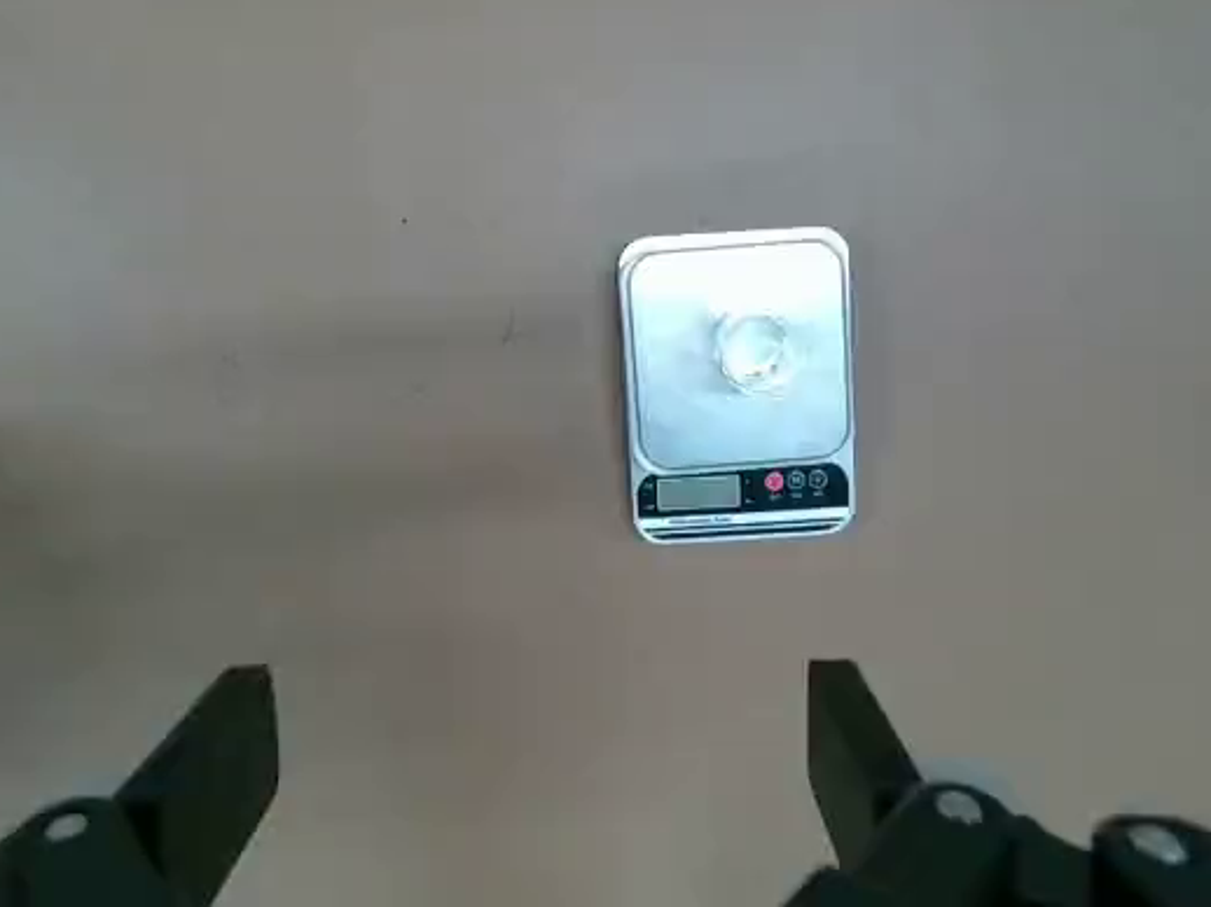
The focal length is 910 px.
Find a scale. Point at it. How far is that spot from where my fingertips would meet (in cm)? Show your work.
Where the fingertips would meet: at (549, 667), depth: about 15.6 cm
Scale: at (732, 316), depth: about 56.7 cm
Forward = object depth - fingertip depth = 56.7 - 15.6 = 41.1 cm
Right of the fingertips: about 9.2 cm
Down from the fingertips: about -7.5 cm
Straight-line distance = sqrt(forward^2 + right^2 + down^2) = sqrt(41.1^2 + 9.2^2 + (-7.5)^2) = 42.8 cm
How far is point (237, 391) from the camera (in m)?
0.61
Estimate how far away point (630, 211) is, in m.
0.59
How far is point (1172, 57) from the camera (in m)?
0.57
